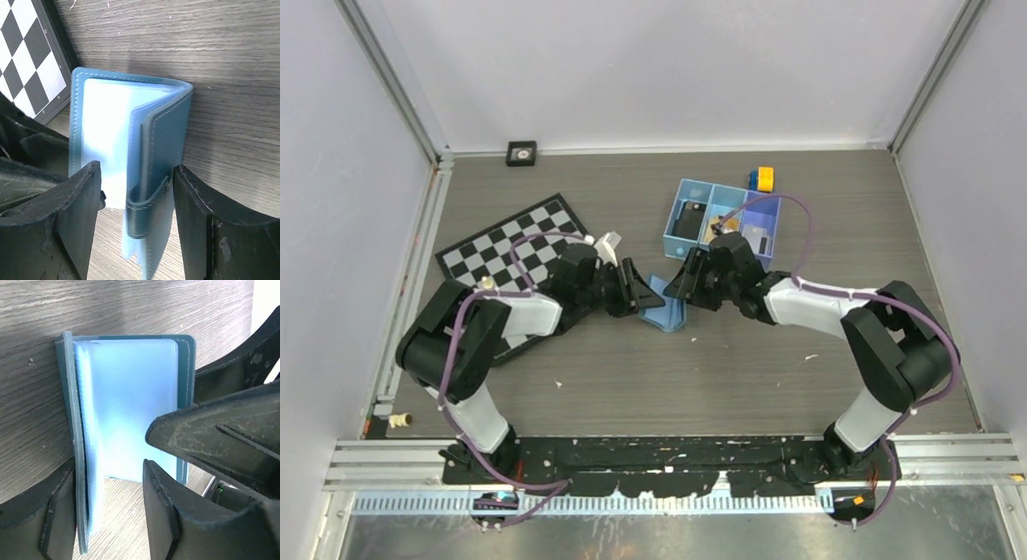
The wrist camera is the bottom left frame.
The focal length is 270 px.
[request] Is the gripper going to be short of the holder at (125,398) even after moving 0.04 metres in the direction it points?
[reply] no
